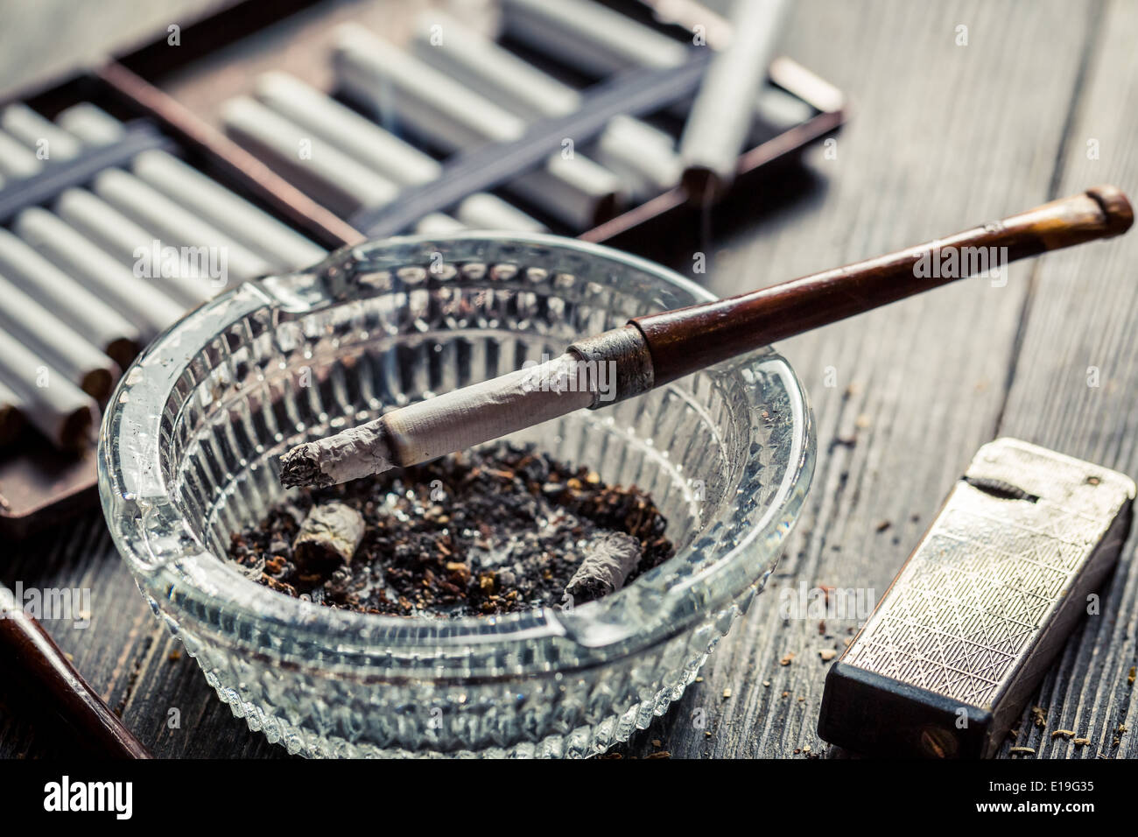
- camera depth of pixel (x=1108, y=667): 345 millimeters
- true distance the cigarette in case at (x=467, y=125) to the clear glass ashtray rim at (x=422, y=636): 189 millimeters
- the ash pile in ashtray at (x=458, y=538)–the burning cigarette at (x=440, y=424) distance: 38 millimeters
- more distant: the cigarette in case at (x=467, y=125) or the clear glass ashtray rim: the cigarette in case
- Euclidean pixel (x=84, y=235)–pixel (x=623, y=365): 159 millimeters
